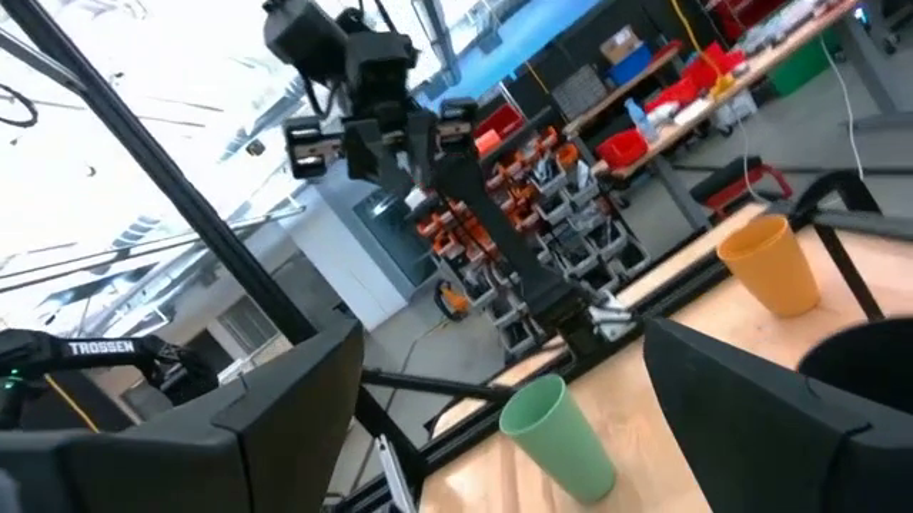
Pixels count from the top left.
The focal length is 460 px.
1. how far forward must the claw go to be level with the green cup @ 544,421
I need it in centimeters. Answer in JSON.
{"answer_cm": 28.0}
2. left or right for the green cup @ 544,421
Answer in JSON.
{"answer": "right"}
